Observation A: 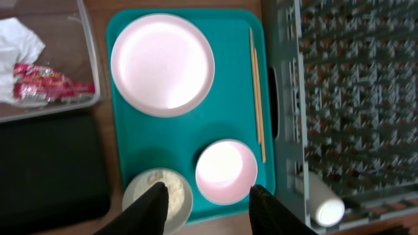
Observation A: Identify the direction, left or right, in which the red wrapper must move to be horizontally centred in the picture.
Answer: right
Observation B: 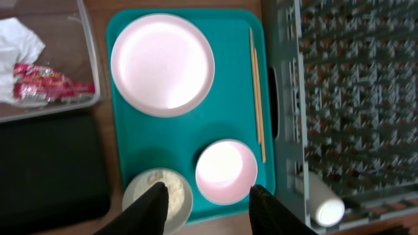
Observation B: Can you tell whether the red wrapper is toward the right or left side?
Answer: left
